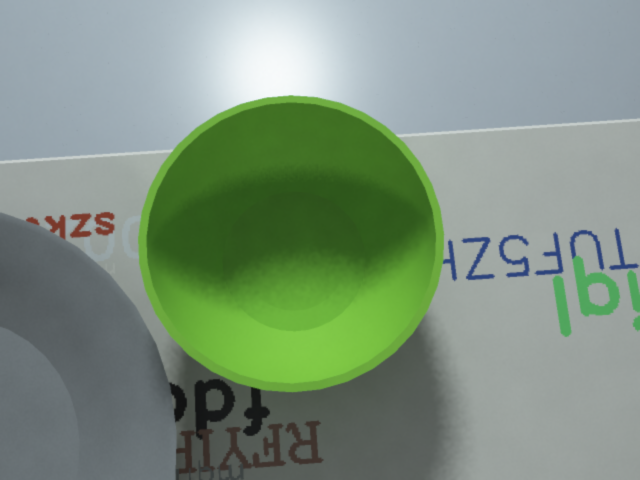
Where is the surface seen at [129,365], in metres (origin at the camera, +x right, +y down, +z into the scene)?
(-0.073, 0.048, 0.279)

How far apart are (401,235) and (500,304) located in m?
0.05

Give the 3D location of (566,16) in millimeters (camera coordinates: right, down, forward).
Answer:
(451, -409, 1342)

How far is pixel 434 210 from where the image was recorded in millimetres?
269

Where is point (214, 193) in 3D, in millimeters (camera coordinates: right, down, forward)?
(-43, -19, 299)

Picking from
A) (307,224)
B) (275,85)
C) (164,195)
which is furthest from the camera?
(275,85)

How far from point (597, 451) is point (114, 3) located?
49.83 inches

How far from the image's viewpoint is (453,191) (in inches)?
12.48

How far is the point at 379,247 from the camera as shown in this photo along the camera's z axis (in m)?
0.30

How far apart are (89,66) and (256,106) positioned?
113.1 cm

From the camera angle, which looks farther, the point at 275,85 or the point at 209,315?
the point at 275,85

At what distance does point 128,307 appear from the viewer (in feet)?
0.92

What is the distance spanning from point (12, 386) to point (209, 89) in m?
1.06

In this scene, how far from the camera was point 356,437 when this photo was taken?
29.2cm

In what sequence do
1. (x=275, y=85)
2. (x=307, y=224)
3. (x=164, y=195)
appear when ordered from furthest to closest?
(x=275, y=85) → (x=307, y=224) → (x=164, y=195)

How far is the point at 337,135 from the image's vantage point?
0.29 m

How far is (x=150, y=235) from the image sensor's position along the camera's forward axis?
0.27m

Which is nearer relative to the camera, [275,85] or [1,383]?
[1,383]

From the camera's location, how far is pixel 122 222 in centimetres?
31.2

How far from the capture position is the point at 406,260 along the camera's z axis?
11.34 inches

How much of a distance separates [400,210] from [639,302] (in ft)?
0.36

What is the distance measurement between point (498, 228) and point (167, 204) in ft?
0.46
